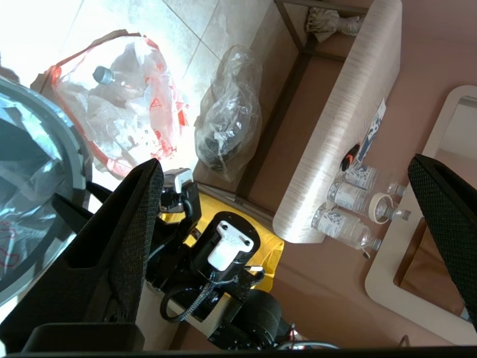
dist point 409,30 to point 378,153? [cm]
42.6 cm

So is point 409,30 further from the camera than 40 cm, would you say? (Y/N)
Y

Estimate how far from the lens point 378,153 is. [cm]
105.1 cm

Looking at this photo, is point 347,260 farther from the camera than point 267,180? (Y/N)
N

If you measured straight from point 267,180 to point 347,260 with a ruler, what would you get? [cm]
41.4 cm

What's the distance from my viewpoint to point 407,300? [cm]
92.1 cm

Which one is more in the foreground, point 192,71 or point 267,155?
Point 192,71

